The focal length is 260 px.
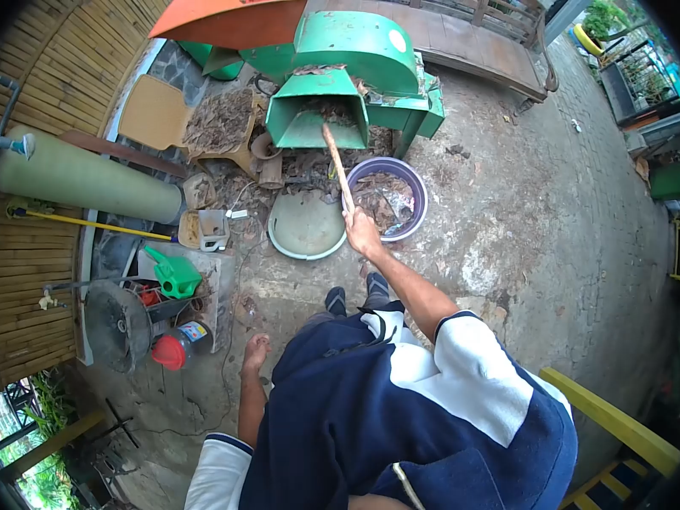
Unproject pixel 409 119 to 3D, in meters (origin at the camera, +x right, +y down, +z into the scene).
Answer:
(0.270, -0.523, 0.890)

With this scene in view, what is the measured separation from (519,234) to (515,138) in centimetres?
73.3

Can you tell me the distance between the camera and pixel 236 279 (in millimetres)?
1518

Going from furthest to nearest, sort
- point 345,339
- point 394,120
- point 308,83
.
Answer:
point 394,120 > point 308,83 > point 345,339

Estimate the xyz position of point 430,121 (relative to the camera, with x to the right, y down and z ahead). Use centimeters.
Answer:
(34.6, -50.8, 86.0)

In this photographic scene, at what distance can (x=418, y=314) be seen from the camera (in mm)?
460

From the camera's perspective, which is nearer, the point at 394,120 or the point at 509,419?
the point at 509,419

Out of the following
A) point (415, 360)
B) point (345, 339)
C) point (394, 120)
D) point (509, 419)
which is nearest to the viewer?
point (509, 419)

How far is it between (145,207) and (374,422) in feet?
4.916

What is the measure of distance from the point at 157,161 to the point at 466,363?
190.9cm

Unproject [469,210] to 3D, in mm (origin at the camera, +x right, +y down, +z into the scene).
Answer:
(804, -277, 1463)

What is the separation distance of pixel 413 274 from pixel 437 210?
1.107 meters

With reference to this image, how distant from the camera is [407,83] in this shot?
26.72 inches

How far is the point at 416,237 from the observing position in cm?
148.4

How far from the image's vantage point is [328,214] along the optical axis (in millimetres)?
1485

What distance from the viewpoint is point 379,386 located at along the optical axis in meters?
0.297

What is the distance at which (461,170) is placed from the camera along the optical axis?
4.851 feet

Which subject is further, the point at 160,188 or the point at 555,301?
the point at 555,301

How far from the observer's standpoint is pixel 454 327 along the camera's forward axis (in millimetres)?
349

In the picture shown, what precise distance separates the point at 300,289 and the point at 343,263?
296 millimetres

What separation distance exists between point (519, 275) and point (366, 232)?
1.446m

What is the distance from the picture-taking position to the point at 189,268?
124.4cm

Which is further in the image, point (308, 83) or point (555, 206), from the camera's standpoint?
point (555, 206)
